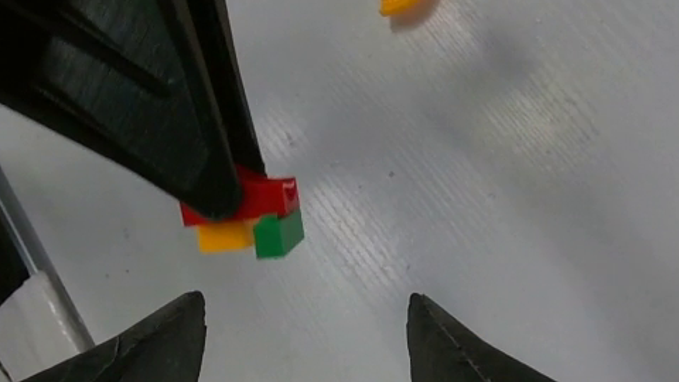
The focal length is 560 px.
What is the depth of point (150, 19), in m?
0.141
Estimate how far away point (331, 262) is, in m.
0.370
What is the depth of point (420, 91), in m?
0.345
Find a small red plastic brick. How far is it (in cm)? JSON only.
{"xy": [266, 197], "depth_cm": 15.9}
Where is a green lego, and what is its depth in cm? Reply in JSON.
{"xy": [276, 236], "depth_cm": 15.8}
